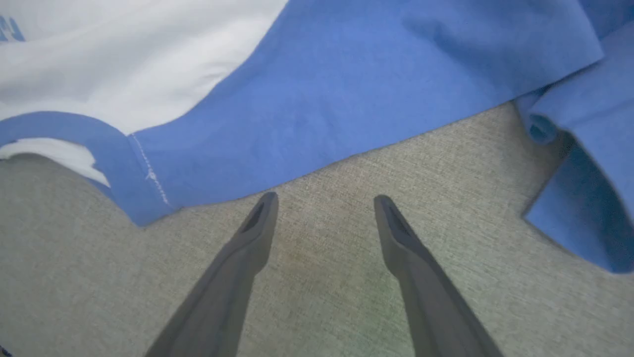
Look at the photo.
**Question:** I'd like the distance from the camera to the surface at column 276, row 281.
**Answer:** The z-distance from the camera to the surface at column 276, row 281 is 4 inches.

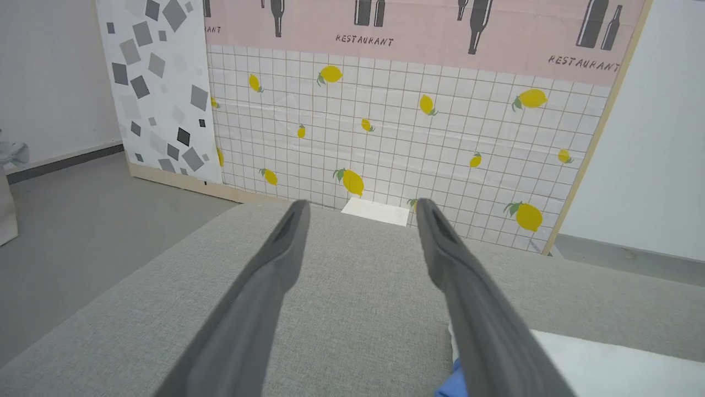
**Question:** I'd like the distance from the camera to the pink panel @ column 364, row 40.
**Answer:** The z-distance from the camera to the pink panel @ column 364, row 40 is 32 inches.

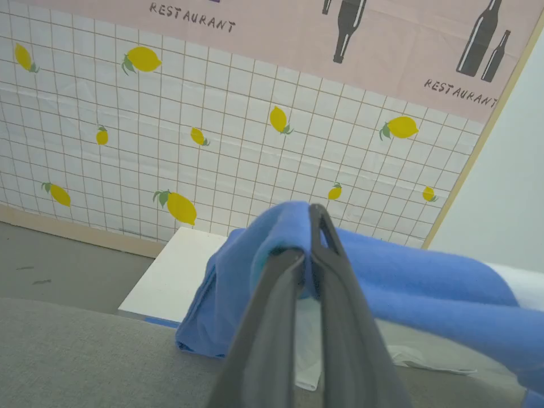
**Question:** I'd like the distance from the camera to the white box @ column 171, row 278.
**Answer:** The z-distance from the camera to the white box @ column 171, row 278 is 26 inches.

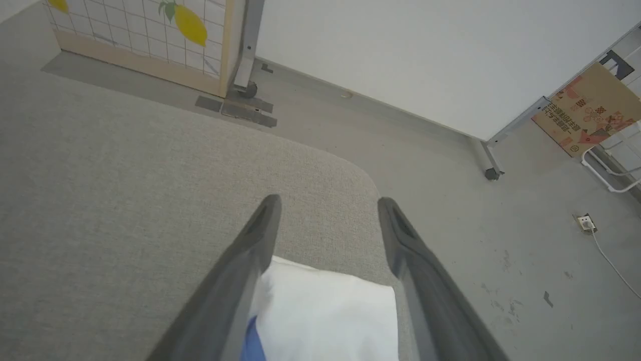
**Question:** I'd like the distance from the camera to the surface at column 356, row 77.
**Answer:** The z-distance from the camera to the surface at column 356, row 77 is 37 inches.

